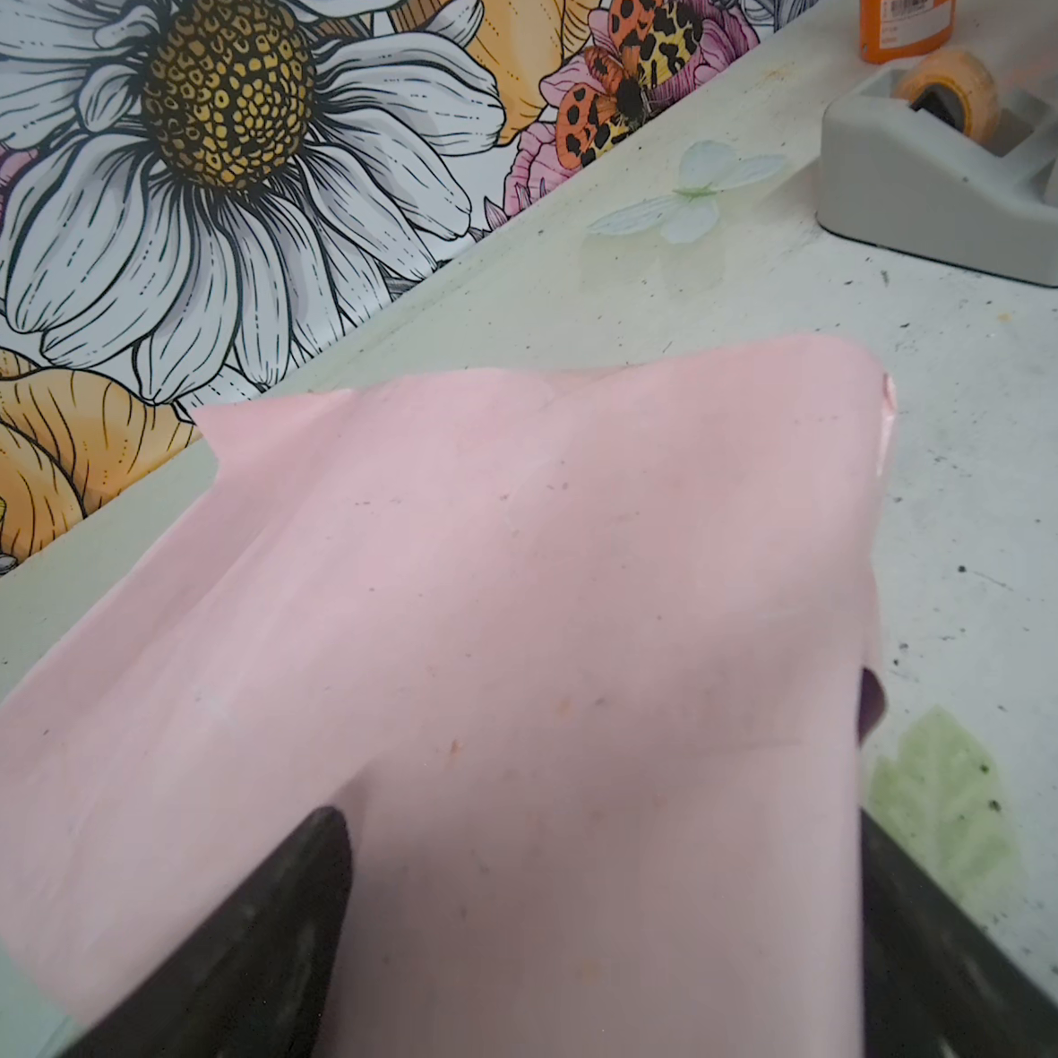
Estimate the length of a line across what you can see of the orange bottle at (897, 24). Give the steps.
Actual span ≈ 5.4 cm
Edges: (859, 24), (953, 24)
Apparent span = 953 - 859 = 94 px
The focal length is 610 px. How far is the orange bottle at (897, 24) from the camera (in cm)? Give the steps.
Depth = focal length × actual span / apparent span = 610 × 5.4 / 94 = 35.0 cm
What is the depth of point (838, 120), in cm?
25.8
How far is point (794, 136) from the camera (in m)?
0.364
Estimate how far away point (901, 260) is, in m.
0.262
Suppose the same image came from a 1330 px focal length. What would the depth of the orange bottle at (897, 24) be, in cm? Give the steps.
Depth = focal length × actual span / apparent span = 1330 × 5.4 / 94 = 76.4 cm
